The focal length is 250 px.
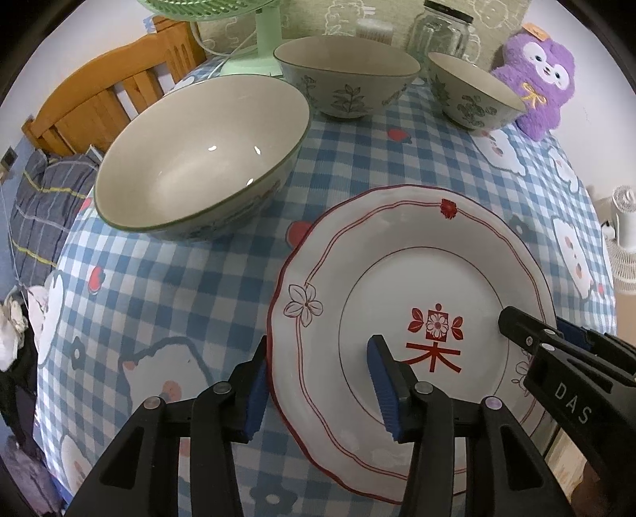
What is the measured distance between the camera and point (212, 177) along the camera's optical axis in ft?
0.47

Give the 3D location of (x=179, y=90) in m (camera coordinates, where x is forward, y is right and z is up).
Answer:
(0.109, -0.098, 0.130)

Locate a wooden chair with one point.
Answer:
[99,103]

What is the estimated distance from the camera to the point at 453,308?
135mm

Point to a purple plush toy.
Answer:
(536, 80)

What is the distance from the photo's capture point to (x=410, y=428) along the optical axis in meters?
0.06

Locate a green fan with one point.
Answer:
(262,35)

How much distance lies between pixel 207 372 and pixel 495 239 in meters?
0.20

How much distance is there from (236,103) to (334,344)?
6.35 inches

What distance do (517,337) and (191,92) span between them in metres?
0.26

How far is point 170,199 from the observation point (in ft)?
0.44

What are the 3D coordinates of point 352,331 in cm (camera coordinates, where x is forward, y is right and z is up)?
(12.8, 1.7, -2.9)

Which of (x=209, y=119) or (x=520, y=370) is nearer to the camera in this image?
(x=520, y=370)

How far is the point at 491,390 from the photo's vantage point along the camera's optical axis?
10.6cm

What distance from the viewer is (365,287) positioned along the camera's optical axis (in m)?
0.14

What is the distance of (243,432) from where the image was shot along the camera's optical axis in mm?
61

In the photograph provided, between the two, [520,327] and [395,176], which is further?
[395,176]

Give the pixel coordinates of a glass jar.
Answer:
(441, 31)

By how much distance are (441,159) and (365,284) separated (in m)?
0.15

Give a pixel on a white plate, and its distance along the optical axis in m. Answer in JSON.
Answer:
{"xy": [417, 278], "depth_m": 0.141}

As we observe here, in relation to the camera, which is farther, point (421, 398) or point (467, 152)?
point (467, 152)

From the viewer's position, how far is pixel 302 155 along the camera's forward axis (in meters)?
0.18
